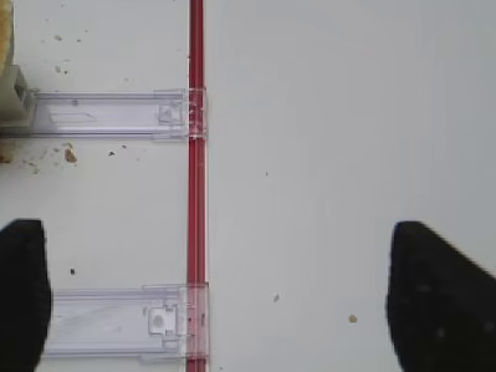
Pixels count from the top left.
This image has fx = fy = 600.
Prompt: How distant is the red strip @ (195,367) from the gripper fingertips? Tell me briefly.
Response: My estimate: 0.224 m.

